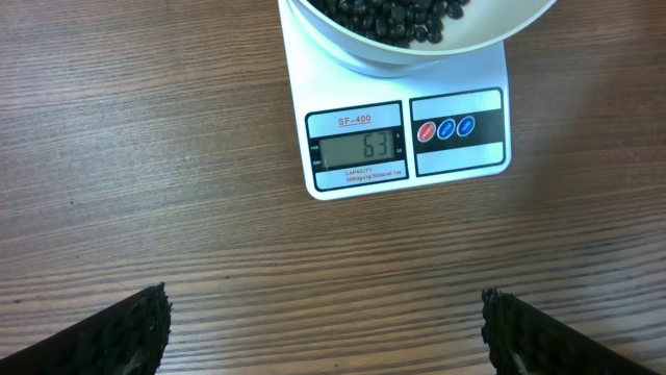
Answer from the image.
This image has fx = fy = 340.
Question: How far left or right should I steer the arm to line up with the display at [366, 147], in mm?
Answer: Right: 23 mm

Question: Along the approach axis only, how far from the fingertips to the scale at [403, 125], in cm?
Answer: 16.2 cm

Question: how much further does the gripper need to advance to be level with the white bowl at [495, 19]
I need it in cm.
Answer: 14.0 cm

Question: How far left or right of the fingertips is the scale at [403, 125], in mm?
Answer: Right: 49 mm

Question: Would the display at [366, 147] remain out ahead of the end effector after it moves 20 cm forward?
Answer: Nope

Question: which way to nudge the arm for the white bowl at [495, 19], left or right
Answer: Right

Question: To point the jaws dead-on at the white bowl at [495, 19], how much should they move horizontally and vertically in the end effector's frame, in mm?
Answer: Right: 91 mm and up: 75 mm

